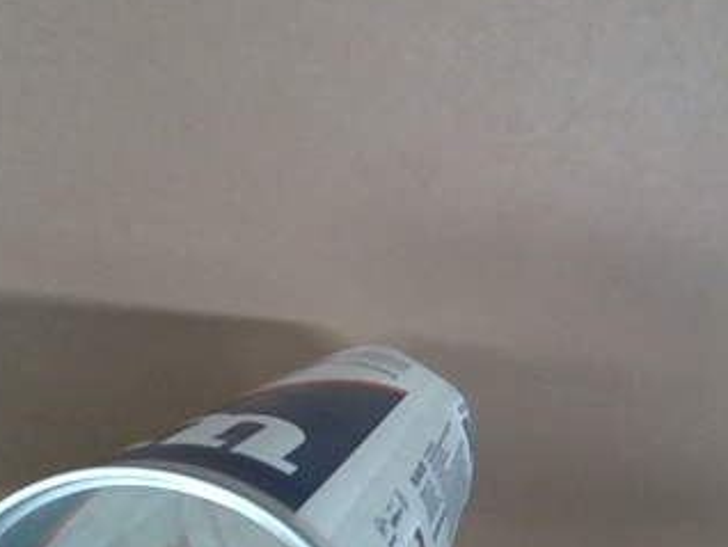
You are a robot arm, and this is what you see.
Pixel (339, 1) sits 338 millimeters from the camera.
Pixel (250, 369) has a depth from the camera of 357 millimeters.
The z-distance from the camera to pixel (470, 545) is 392 millimeters.
The camera's distance to pixel (578, 408) comes out to 390 millimeters.
The distance from pixel (337, 305) to pixel (578, 408) is 121 millimeters.
